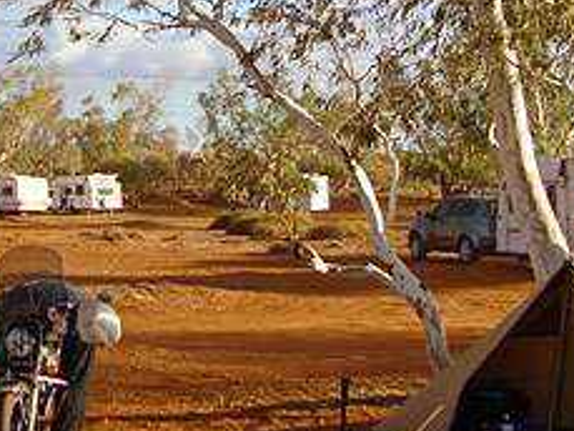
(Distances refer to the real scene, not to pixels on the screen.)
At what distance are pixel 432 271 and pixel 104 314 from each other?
19.7m

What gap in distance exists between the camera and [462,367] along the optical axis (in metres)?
8.35

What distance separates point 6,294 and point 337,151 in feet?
10.5

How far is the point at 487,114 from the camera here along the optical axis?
43.2ft

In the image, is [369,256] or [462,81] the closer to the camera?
[462,81]

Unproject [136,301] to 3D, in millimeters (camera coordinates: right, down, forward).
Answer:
(-2767, 1602, 20862)

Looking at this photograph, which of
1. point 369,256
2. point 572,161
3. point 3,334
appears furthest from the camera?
point 369,256

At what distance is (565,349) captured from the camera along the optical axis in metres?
8.33

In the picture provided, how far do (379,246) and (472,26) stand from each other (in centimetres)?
192

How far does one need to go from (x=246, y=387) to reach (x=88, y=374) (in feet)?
11.2

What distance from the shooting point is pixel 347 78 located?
9873 mm

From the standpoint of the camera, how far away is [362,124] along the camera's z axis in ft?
31.2

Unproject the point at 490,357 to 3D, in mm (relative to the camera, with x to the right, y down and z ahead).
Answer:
(1383, 981, 8286)

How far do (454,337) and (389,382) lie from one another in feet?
17.1

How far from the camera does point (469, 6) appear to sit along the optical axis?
9299 millimetres

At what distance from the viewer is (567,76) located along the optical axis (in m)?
10.4

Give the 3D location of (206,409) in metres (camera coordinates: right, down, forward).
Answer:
(-0.73, 1.75, 10.30)

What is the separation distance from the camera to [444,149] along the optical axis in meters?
11.3

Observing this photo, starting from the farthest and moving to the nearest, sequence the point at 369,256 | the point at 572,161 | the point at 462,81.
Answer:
the point at 369,256, the point at 572,161, the point at 462,81

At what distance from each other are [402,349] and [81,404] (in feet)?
23.0

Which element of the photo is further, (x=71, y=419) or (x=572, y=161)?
(x=572, y=161)

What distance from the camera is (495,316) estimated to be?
19.4m
